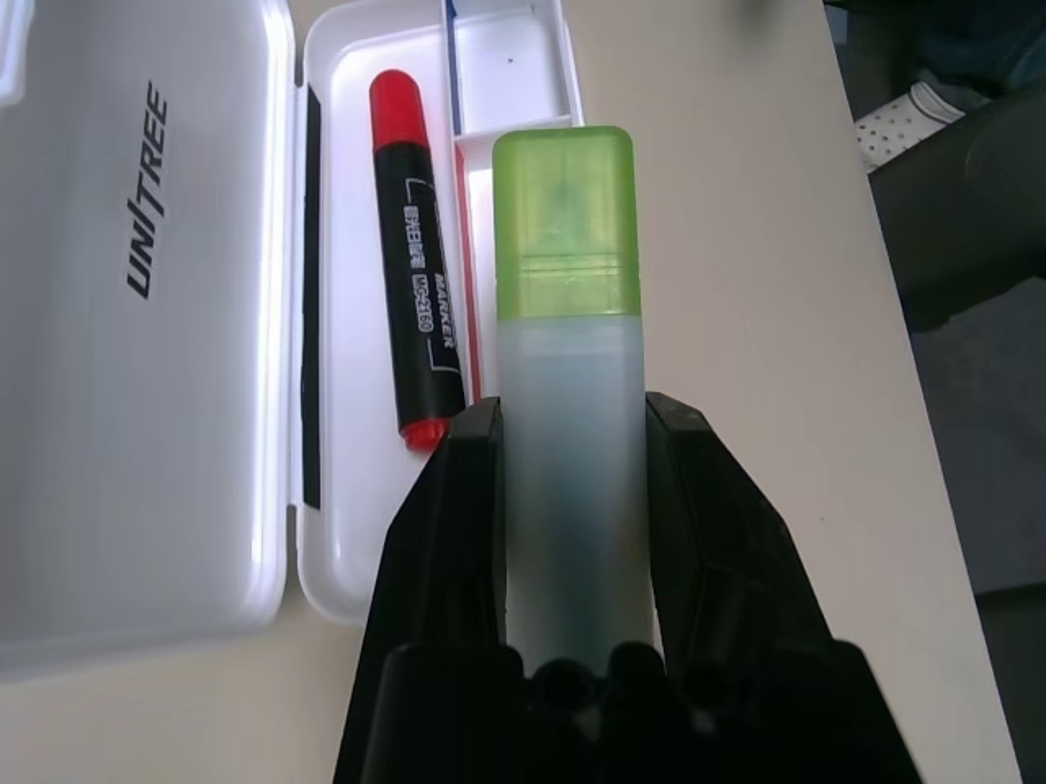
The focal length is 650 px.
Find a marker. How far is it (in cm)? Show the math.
Pixel: (427, 366)
Endpoints: (382, 263), (444, 256)
Size in the image = √((444 − 382)² + (263 − 256)²) = 62 px
True size ≈ 1.7 cm
Depth = focal length × true size / size in the image = 650 × 1.7 / 62 = 17.8 cm
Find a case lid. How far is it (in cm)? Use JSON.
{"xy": [147, 162], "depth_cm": 14.2}
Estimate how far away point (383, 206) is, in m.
0.187
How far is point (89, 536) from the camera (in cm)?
11.1
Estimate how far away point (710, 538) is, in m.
0.081
